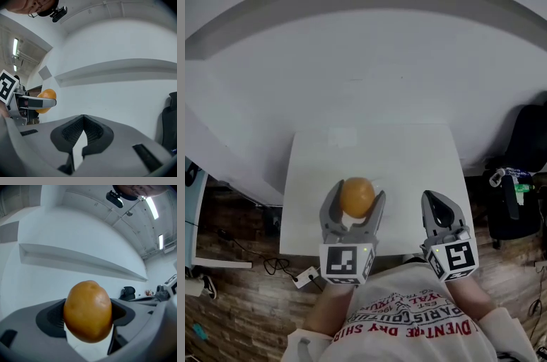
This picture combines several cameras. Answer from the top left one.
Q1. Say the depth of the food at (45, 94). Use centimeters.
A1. approximately 13.7 cm

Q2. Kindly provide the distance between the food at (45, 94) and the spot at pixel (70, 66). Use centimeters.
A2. approximately 59.3 cm

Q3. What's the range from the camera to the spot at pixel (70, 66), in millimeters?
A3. approximately 632 mm

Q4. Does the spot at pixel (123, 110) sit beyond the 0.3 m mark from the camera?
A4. yes

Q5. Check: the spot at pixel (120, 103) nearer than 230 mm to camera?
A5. no

